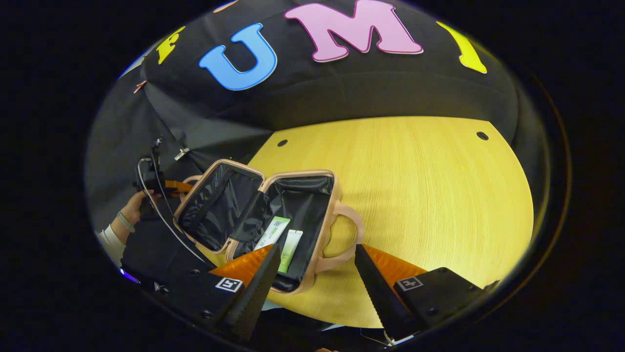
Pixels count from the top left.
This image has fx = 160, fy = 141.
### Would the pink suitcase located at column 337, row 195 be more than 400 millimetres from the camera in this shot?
no

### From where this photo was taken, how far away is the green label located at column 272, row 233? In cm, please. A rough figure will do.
37 centimetres

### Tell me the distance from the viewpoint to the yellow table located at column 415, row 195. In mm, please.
316 millimetres

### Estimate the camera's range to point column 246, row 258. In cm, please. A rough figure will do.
11 centimetres

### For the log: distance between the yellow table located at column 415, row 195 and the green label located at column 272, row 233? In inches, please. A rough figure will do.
15 inches

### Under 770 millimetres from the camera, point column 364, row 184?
yes

